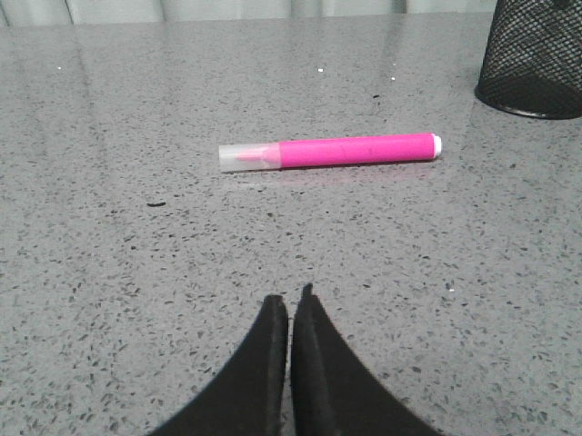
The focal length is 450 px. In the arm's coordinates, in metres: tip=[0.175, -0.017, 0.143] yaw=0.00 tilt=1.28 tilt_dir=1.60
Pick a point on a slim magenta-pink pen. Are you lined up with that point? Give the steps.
Slim magenta-pink pen: at (419, 145)
Spot straight below the gripper: (297, 412)
Offset right in the image ~ 0.074 m
Offset up in the image ~ 0.157 m
Image right, in the arm's axes = (cos(yaw), sin(yaw)) = (cos(0.00), sin(0.00)) = (1.000, 0.000)
Image up, in the arm's axes = (-sin(yaw), cos(yaw)) = (0.000, 1.000)
Move = offset right * image right + offset up * image up = 0.074 * (1.000, 0.000) + 0.157 * (0.000, 1.000) = (0.074, 0.157) m
Goal = tip + move = (0.175, -0.017) + (0.074, 0.157) = (0.249, 0.140) m
Distance to move = sqrt(0.074**2 + 0.157**2) = 0.174 m
Lined up (within 0.02 m)? 0.174 >= 0.02, so no
